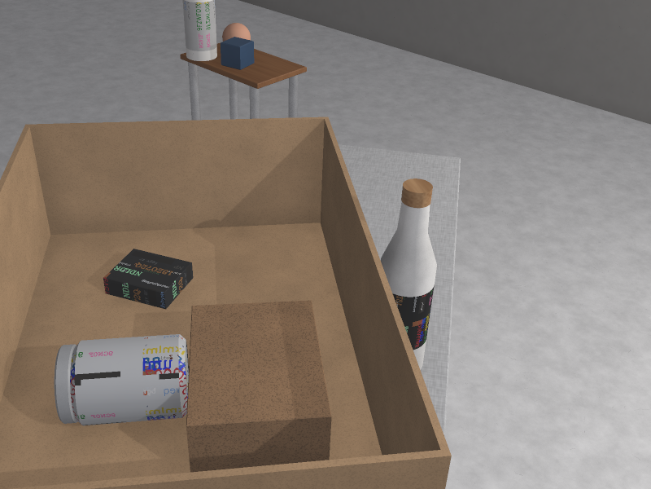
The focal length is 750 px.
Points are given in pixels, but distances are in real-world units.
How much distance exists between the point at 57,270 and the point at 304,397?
1.475 ft

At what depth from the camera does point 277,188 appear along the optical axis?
1072mm

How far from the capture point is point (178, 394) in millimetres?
729

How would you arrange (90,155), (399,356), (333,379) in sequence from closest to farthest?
(399,356), (333,379), (90,155)

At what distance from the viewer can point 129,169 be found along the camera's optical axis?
102.2 centimetres

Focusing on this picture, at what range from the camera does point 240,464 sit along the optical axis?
711 millimetres

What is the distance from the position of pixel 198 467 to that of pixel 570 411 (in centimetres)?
131.2

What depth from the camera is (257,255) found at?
1.035 meters

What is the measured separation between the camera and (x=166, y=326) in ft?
2.955

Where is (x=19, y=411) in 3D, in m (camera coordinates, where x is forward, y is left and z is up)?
(0.777, 0.319, -0.174)

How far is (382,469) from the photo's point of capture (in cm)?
53.1

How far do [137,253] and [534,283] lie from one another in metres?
1.530

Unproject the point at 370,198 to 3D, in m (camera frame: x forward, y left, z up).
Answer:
(1.188, -0.072, 0.073)

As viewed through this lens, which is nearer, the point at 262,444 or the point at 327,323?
the point at 262,444

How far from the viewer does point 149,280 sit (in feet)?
3.061

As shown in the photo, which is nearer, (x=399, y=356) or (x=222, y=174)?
(x=399, y=356)

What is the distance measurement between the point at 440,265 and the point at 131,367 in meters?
0.477
